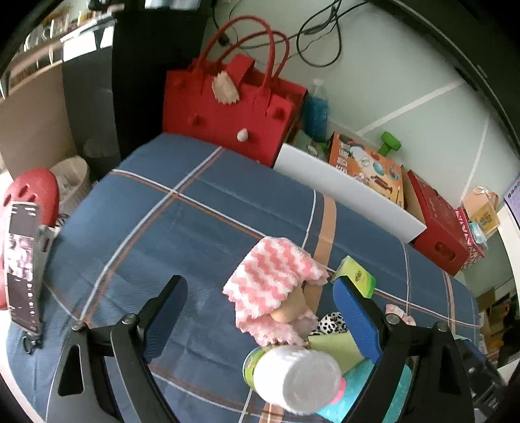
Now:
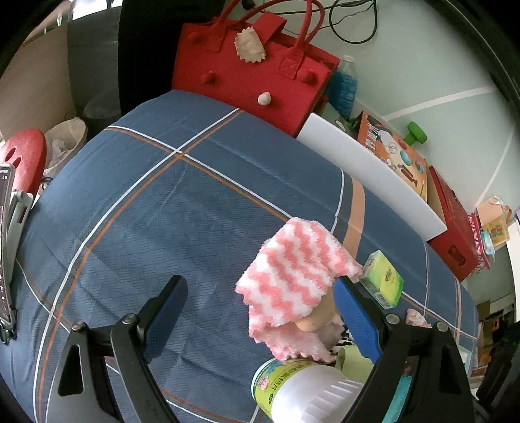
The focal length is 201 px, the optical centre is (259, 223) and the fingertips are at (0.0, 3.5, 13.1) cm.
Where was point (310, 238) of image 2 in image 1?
[277, 251]
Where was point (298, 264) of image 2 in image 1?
[269, 271]
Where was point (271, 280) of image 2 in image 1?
[247, 283]
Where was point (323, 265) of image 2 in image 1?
[291, 271]
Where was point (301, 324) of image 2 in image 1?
[275, 316]
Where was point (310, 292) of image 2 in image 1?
[278, 290]
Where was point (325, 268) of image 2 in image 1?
[292, 273]
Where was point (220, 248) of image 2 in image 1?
[213, 264]
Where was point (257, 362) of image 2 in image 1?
[246, 350]
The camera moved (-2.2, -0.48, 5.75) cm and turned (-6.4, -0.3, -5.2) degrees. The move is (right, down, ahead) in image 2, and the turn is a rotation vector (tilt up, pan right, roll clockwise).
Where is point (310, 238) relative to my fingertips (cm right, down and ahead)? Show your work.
In image 1: (277, 251)
Lens distortion: small
With the camera's turn undone = (277, 251) rotated by (6.4, 0.3, 5.2) degrees = (276, 230)
Disparity in x = 276 - 310 = -34 px
Pixels from centre = 276 - 259 = 17 px
Depth = (focal length × move right - pixels from centre × move ahead) / disparity = (201 × (-2.2) - 17 × 5.75) / (-34) = (-442.2 - 97.75) / (-34) = -539.95 / (-34) = 15.9 cm
Right of the camera ≈ 4.2 cm
Down from the camera ≈ 1.2 cm
From the fingertips = (right, down, depth) - fingertips = (4.2, 1.2, 15.9) - (0.0, 3.5, 13.1) = (4.2, -2.3, 2.8) cm
If I closed now, would that point be between the fingertips? no
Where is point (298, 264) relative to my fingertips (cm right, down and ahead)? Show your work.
In image 1: (269, 271)
Lens distortion: small
With the camera's turn undone = (269, 271) rotated by (6.4, 0.3, 5.2) degrees = (267, 249)
Disparity in x = 267 - 298 = -31 px
Pixels from centre = 267 - 259 = 8 px
Depth = (focal length × move right - pixels from centre × move ahead) / disparity = (201 × (-2.2) - 8 × 5.75) / (-31) = (-442.2 - 46) / (-31) = -488.2 / (-31) = 15.7 cm
Right of the camera ≈ 3.2 cm
Down from the camera ≈ 3.3 cm
From the fingertips = (right, down, depth) - fingertips = (3.2, 3.3, 15.7) - (0.0, 3.5, 13.1) = (3.2, -0.2, 2.6) cm
If I closed now, would that point be between the fingertips? no
